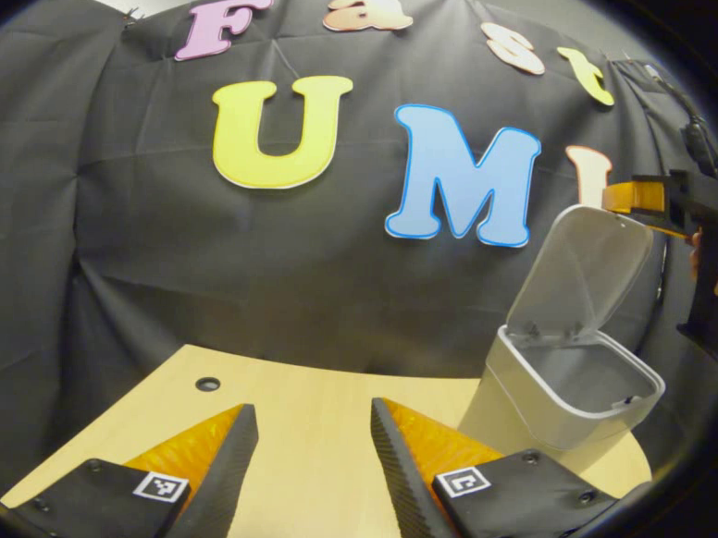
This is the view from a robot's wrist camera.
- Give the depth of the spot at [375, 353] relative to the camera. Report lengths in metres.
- 0.712 metres
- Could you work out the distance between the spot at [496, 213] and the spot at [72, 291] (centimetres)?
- 128.3 centimetres
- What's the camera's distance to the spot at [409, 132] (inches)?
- 24.5 inches
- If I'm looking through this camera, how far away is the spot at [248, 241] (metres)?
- 0.657 metres
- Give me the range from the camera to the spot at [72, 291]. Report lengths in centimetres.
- 62.6 centimetres
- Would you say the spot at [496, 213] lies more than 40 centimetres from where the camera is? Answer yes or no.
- yes
